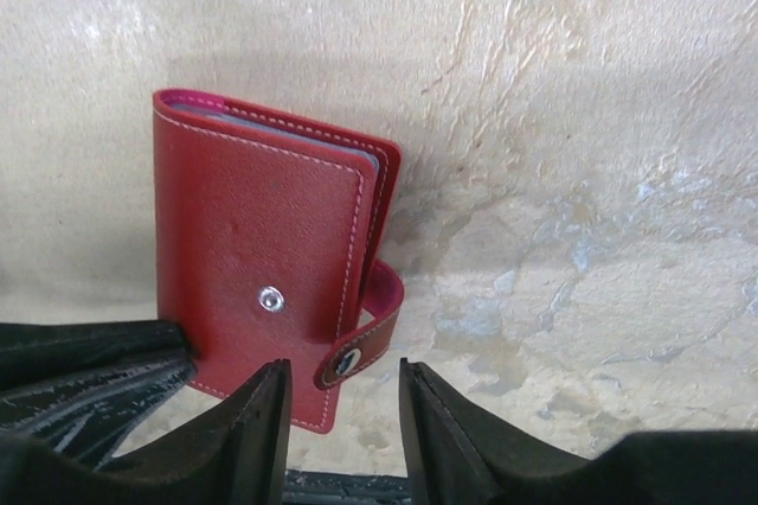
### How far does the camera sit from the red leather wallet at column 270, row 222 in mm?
about 148 mm

